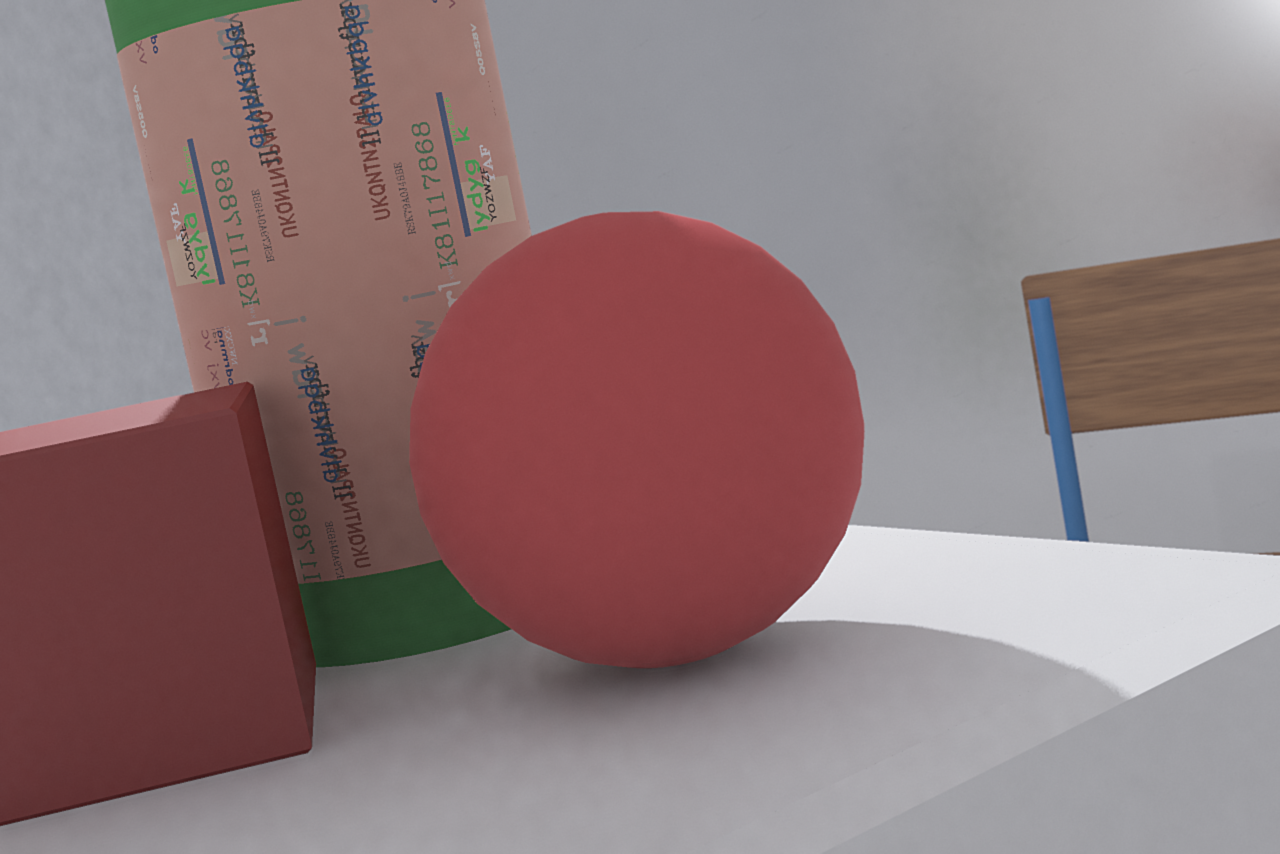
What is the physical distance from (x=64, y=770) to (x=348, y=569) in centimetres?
6.3

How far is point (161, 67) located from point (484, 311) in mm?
87

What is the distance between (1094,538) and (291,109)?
363.9 cm

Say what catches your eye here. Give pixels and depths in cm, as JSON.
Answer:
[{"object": "ball", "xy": [637, 439], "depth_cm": 22.0}]

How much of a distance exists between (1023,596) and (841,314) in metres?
3.685

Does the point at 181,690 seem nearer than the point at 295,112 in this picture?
Yes

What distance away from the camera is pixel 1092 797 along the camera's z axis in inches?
7.77

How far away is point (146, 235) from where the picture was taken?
15.253 feet

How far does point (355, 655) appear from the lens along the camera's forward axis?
291 millimetres

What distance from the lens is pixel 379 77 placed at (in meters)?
0.281

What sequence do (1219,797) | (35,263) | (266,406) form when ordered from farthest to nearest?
(35,263)
(266,406)
(1219,797)

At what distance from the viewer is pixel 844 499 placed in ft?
0.785

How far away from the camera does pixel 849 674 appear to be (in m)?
0.233

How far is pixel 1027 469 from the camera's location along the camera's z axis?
149.05 inches

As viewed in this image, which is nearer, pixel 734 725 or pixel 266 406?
pixel 734 725

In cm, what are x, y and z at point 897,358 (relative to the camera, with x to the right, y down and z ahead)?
(57.8, -15.4, 386.8)

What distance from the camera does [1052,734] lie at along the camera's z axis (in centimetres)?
19.5

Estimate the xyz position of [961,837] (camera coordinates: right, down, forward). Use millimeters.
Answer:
(35, 44, 185)
